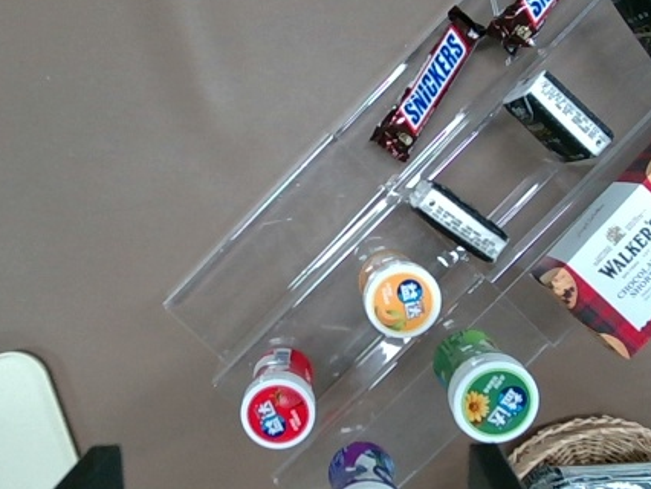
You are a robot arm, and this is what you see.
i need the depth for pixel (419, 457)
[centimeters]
59.7 centimeters.
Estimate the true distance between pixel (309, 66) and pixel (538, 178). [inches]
9.5 inches.
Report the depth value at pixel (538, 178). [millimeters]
577 millimeters.
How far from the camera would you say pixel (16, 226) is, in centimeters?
57.4 centimeters.
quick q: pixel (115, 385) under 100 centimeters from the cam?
Yes.
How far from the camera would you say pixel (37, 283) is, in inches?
22.9 inches.
